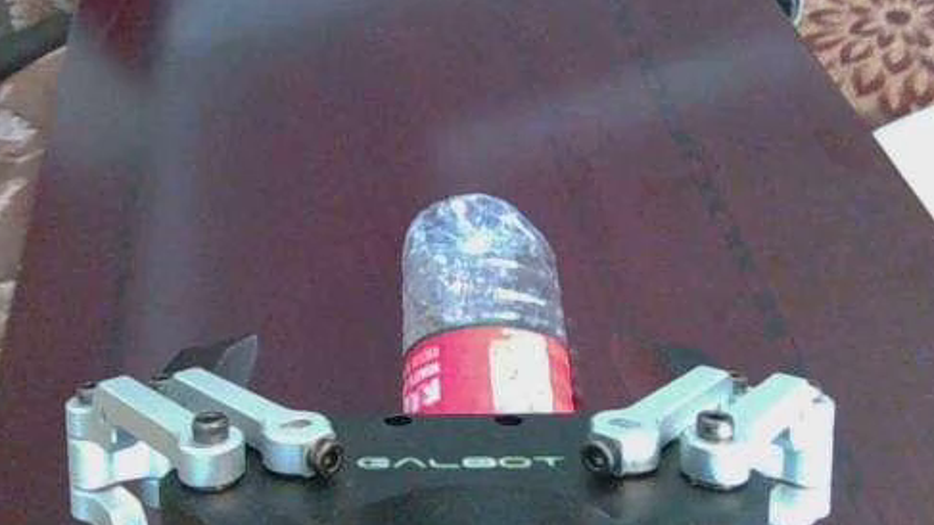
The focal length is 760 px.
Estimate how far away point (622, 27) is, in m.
0.420
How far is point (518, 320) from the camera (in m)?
0.271
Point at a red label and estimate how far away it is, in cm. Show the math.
Location: (468, 370)
Edge pixels: (405, 369), (570, 369)
Size in pixels = 570 - 405 = 165 px
Actual size ≈ 5.9 cm
Distance = focal length × actual size / size in pixels = 760 × 5.9 / 165 = 27.2 cm
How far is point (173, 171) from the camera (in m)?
0.456
